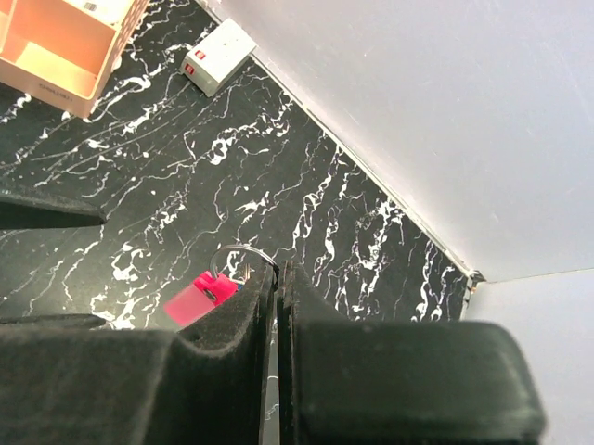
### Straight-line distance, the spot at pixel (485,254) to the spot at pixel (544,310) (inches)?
5.5 inches

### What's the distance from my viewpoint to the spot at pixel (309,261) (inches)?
21.1 inches

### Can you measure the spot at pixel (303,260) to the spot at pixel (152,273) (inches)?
8.3 inches

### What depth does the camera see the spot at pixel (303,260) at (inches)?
20.9 inches

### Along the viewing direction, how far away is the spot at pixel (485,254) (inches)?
28.7 inches

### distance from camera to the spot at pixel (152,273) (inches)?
16.2 inches

